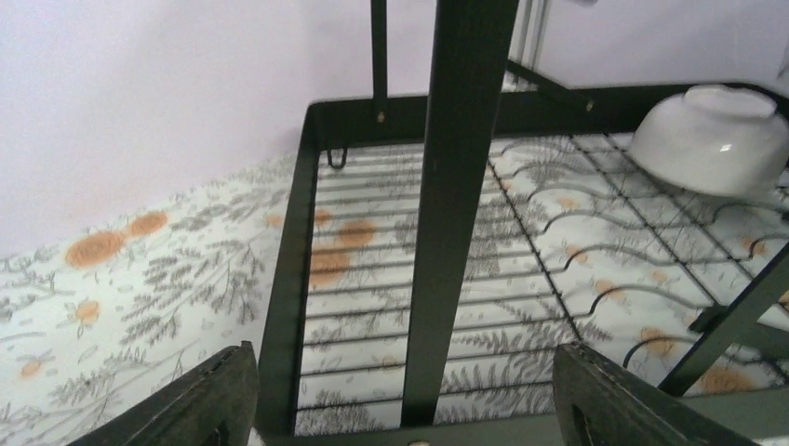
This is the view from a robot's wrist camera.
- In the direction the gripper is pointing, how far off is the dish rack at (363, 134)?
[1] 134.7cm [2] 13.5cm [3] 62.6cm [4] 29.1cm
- 4
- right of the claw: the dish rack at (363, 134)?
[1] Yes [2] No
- 2
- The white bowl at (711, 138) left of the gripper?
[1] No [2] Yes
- 1
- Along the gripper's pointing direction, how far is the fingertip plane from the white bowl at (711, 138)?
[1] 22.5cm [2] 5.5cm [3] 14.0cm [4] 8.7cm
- 1
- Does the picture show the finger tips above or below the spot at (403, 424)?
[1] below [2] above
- 2
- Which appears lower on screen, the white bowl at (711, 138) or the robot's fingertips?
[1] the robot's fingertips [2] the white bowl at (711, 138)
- 1
